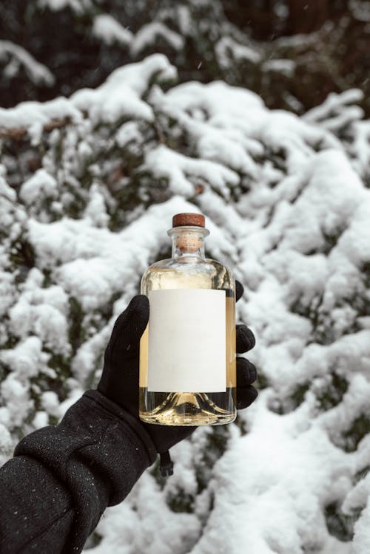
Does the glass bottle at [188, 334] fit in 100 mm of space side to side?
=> yes
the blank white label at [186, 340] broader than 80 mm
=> no
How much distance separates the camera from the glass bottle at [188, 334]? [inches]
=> 23.1 in
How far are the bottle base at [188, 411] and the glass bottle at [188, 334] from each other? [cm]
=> 6.5 cm
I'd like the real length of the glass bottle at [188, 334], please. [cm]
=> 17.0 cm
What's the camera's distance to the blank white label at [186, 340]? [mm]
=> 585 mm
